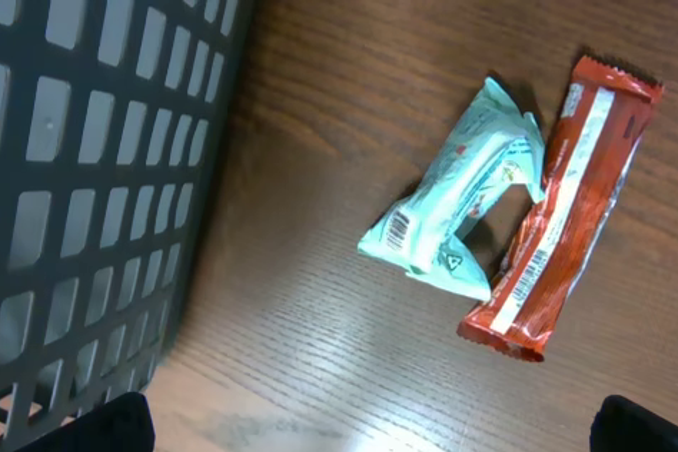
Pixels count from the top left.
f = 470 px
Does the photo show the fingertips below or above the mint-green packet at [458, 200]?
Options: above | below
below
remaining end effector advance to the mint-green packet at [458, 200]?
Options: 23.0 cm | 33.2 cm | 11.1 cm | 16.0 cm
16.0 cm
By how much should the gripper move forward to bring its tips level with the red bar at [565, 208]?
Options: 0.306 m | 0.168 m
0.168 m
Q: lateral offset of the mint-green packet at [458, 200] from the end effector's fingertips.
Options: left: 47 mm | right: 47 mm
right: 47 mm
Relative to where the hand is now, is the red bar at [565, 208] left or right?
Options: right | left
right
